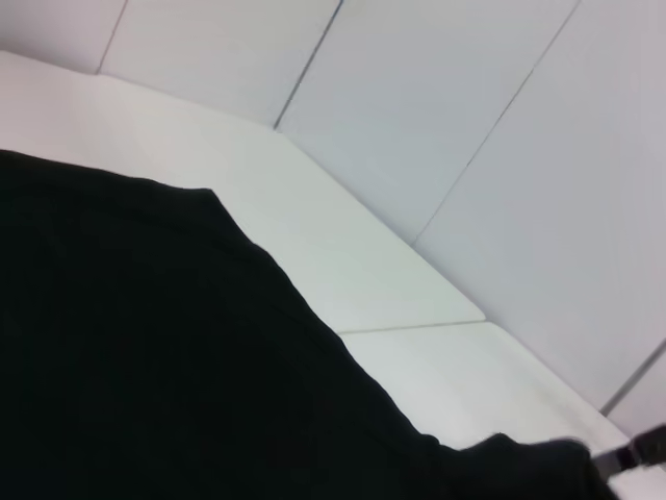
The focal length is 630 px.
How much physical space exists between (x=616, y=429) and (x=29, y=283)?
2.456 ft

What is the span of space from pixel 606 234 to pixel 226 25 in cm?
64.7

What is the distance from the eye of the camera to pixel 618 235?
0.858m

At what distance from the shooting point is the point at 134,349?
45.8 centimetres

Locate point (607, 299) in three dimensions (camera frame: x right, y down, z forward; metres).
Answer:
(0.383, 0.062, 0.870)

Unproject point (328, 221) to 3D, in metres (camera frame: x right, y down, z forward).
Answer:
(0.004, -0.048, 0.945)

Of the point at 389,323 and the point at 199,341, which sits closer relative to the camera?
the point at 199,341

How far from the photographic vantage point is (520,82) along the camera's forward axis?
93.0 cm

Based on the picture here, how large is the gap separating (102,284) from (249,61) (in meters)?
0.676

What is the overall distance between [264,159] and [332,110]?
7.63 inches

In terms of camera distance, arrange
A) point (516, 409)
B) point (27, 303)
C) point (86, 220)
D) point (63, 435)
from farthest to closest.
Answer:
1. point (516, 409)
2. point (86, 220)
3. point (27, 303)
4. point (63, 435)

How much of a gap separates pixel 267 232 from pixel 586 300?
455 millimetres

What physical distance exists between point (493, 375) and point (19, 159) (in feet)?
1.897

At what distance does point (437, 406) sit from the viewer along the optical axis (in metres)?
0.637

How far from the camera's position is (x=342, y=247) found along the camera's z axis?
88.2cm

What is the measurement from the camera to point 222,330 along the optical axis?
537mm

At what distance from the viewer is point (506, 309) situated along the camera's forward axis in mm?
962

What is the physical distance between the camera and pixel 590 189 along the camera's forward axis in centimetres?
87.7

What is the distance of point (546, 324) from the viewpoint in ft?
3.029

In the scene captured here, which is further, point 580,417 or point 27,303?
point 580,417

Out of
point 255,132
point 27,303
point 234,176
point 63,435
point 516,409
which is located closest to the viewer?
point 63,435

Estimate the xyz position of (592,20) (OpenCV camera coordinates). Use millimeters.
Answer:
(360, -315, 864)

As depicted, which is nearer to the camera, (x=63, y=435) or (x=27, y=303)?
(x=63, y=435)
